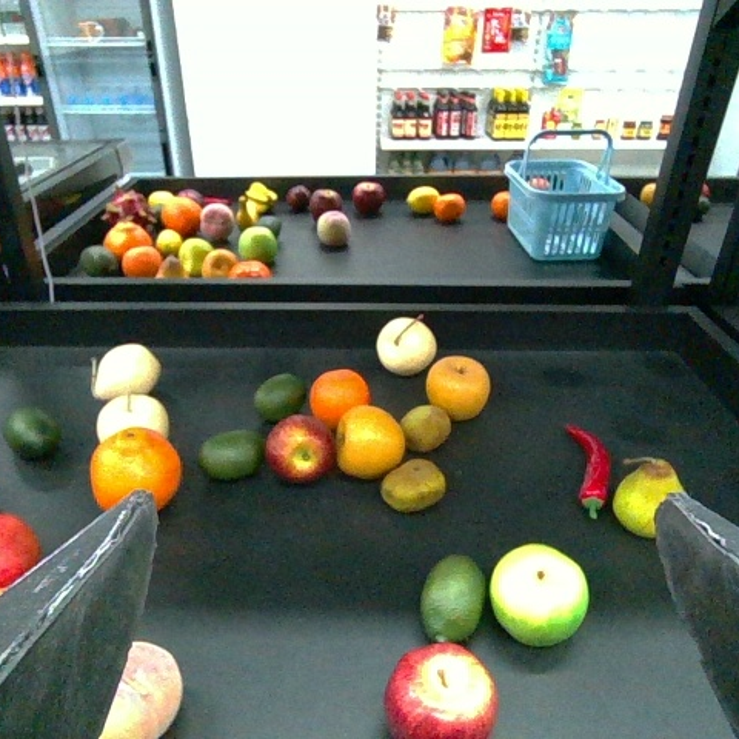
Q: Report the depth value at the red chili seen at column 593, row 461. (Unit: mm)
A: Roughly 721 millimeters.
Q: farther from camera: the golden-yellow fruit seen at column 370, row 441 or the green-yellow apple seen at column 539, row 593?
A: The golden-yellow fruit.
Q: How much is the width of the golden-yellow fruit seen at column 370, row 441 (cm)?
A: Roughly 8 centimeters.
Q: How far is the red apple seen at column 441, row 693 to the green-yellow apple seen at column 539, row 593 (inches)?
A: Roughly 5 inches.
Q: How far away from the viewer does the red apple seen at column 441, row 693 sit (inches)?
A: Roughly 17 inches.
